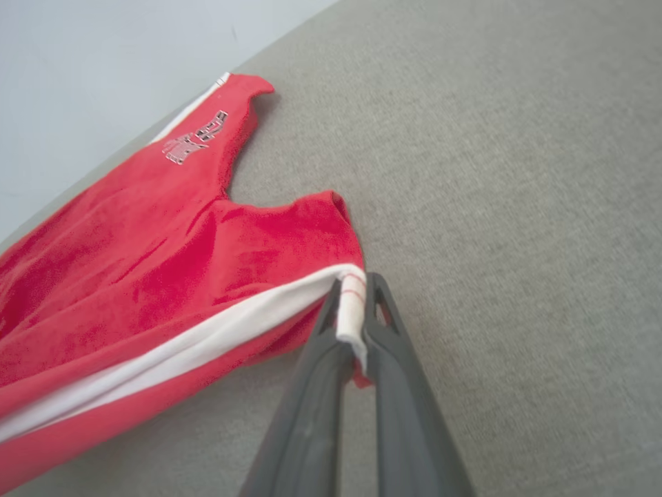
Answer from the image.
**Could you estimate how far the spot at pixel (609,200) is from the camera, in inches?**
~4.7 in

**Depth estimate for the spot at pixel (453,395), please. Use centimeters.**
~12.2 cm

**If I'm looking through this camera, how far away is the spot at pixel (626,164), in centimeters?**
~12.0 cm

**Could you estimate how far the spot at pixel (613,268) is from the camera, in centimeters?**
~11.0 cm

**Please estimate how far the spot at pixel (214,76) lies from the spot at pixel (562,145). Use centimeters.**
~57.3 cm

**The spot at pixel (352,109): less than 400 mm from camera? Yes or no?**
Yes

